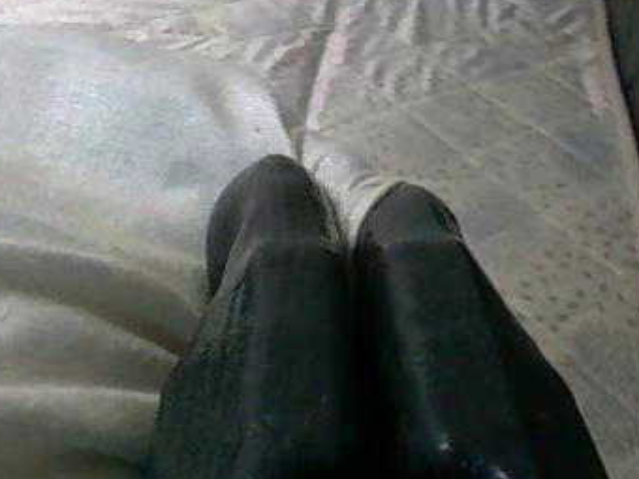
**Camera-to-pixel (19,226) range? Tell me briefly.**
Roughly 4 inches.

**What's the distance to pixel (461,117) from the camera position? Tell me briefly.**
Looks like 30 inches.

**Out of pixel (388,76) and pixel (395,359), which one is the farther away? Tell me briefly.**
My answer is pixel (388,76).

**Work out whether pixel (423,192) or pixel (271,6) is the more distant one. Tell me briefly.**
Probably pixel (271,6).

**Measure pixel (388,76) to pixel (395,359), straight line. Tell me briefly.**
approx 30 inches

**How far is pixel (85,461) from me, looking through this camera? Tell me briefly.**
Maybe 3 inches.

